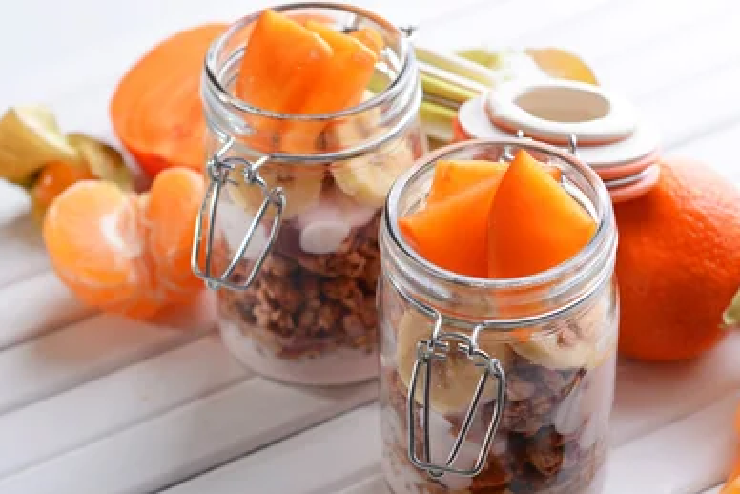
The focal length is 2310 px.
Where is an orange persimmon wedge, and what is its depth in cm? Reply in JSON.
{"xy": [164, 103], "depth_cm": 82.3}
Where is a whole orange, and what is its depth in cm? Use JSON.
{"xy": [681, 262], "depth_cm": 73.0}
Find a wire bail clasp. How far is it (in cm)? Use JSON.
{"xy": [424, 378], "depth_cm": 67.1}
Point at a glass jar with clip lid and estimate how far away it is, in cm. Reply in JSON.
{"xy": [496, 369], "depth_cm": 64.7}
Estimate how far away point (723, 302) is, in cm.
74.0
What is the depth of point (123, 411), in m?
0.756
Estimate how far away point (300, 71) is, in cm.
69.5
